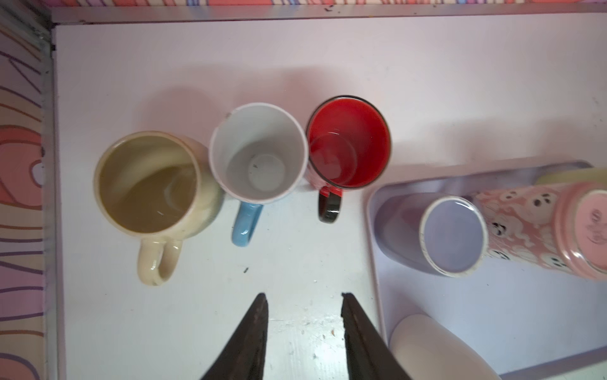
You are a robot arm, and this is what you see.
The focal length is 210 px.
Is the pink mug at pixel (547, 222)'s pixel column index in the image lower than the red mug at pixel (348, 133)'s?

No.

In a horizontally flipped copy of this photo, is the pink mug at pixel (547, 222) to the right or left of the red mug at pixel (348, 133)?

Left.

